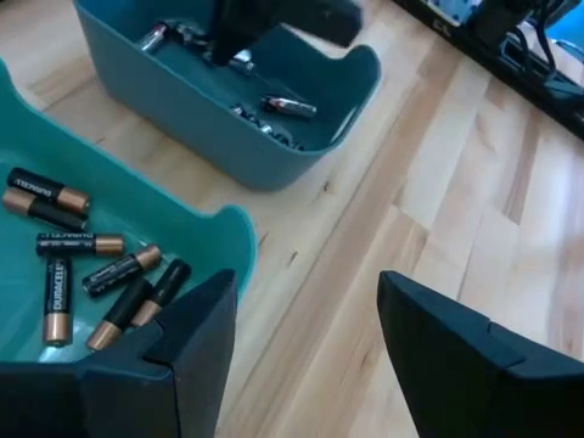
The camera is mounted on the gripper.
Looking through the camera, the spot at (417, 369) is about 8.4 centimetres away.
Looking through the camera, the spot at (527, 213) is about 43.0 centimetres away.
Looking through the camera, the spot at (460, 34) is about 51.9 centimetres away.
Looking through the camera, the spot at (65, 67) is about 30.1 centimetres away.
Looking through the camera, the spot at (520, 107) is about 51.9 centimetres away.
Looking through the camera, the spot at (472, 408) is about 6.6 centimetres away.
